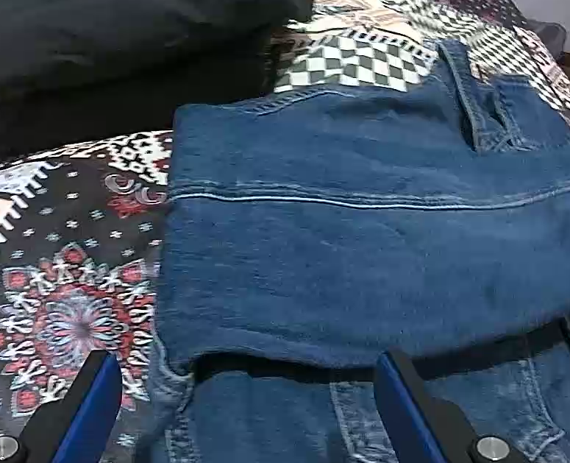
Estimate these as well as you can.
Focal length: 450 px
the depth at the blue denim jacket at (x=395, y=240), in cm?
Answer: Around 24.0 cm
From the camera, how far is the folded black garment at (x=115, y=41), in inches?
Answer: Around 10.3 in
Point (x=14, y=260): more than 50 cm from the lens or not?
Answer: No
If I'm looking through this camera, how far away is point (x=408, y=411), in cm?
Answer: Around 9.0 cm
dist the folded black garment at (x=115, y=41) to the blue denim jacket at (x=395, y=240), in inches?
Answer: Around 8.4 in
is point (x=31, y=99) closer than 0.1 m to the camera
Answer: No
